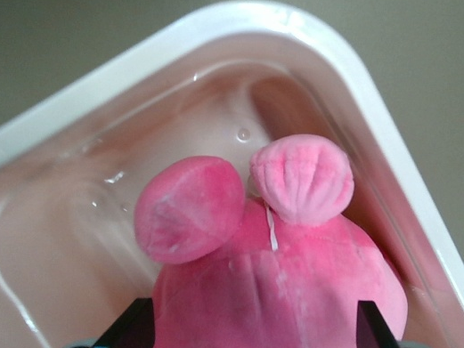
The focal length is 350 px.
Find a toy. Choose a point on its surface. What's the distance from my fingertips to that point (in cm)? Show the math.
Where the fingertips would meet: at (259, 309), depth ≈ 16.4 cm
Toy: at (264, 278), depth ≈ 17.7 cm
Forward = object depth - fingertip depth = 17.7 - 16.4 = 1.3 cm
Right of the fingertips ≈ 0.2 cm
Down from the fingertips ≈ -1.1 cm
Straight-line distance = √(forward² + right² + down²) = √(1.3² + 0.2² + (-1.1)²) = 1.7 cm
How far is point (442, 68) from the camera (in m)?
0.306
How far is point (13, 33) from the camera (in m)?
0.245
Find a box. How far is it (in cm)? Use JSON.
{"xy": [242, 75], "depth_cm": 20.8}
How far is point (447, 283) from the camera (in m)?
0.195
